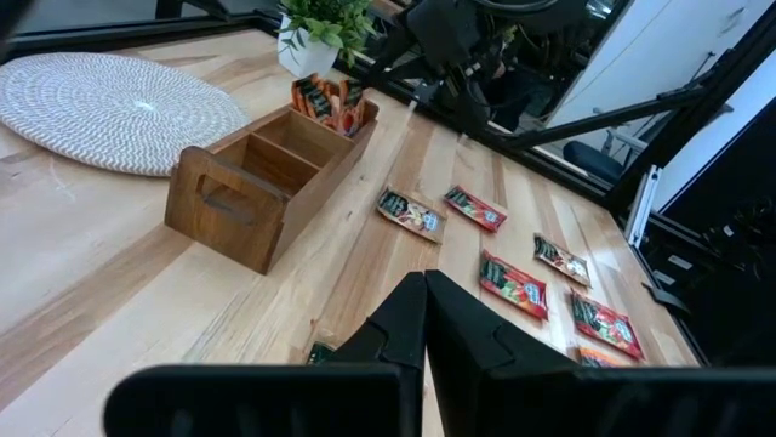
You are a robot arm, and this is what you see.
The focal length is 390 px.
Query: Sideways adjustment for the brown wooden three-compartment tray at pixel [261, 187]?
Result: left 8.8 cm
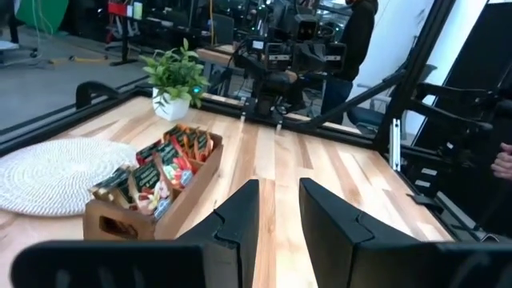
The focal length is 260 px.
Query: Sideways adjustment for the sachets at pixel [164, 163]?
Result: left 13.3 cm
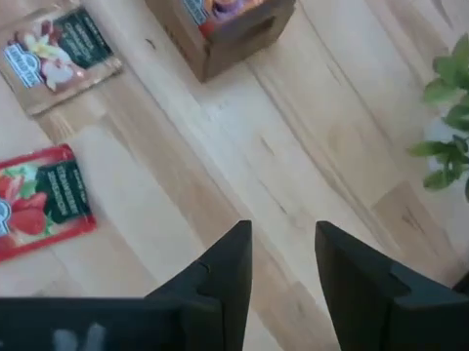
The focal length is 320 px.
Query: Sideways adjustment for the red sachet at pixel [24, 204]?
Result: left 17.2 cm
